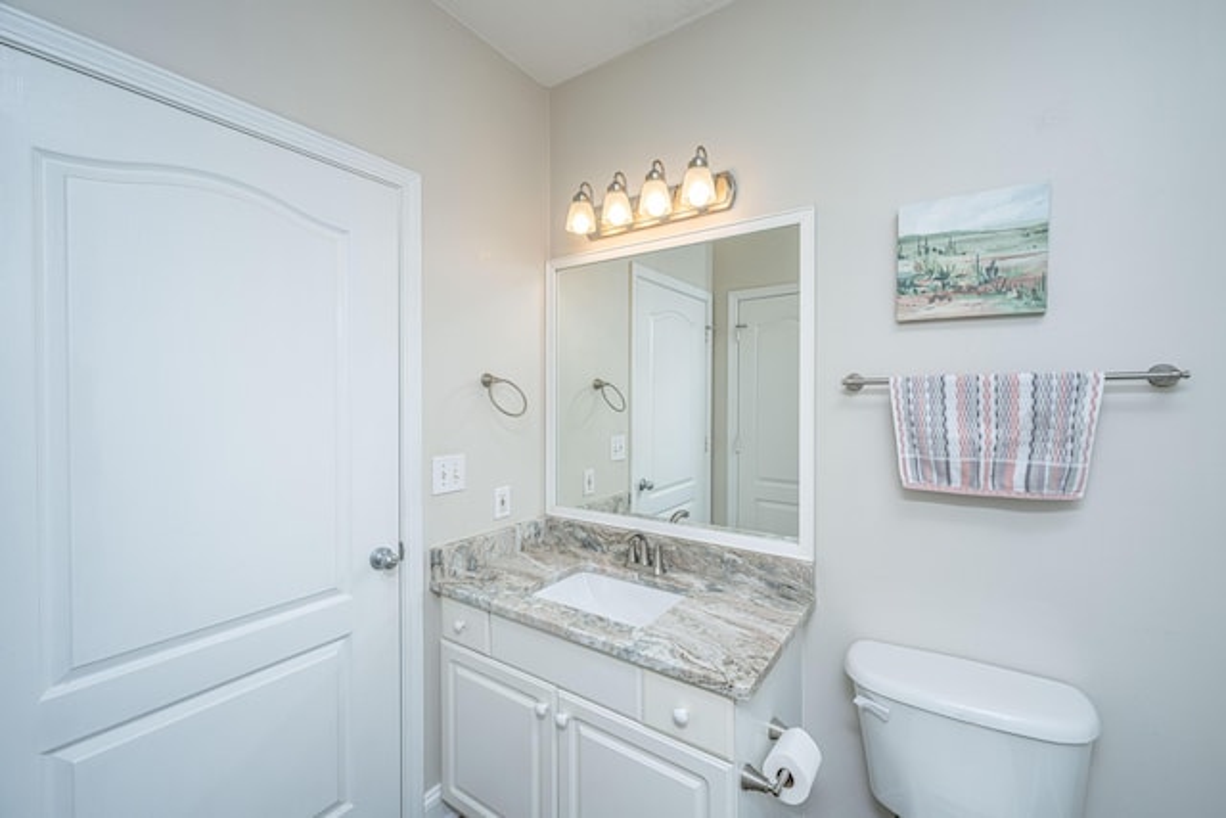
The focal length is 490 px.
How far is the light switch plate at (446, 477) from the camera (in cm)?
162.0
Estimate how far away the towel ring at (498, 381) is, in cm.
180.7
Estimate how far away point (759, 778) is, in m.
1.057
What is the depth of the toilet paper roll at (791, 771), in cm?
106.1
